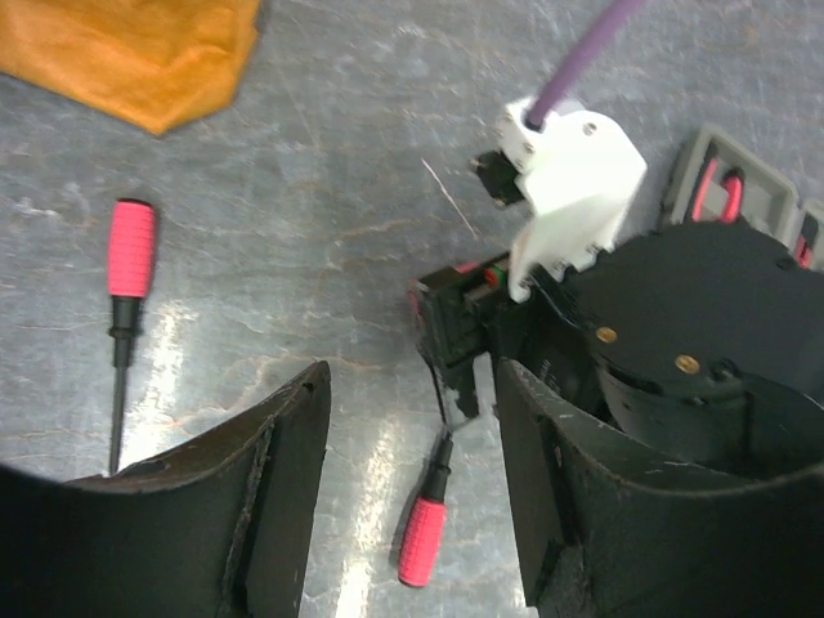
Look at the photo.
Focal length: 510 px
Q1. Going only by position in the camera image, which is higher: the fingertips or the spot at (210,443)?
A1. the fingertips

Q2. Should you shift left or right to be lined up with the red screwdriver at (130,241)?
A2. left

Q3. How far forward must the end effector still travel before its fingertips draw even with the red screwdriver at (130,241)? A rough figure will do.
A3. 13 cm

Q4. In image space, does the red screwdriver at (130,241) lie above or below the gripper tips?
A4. above

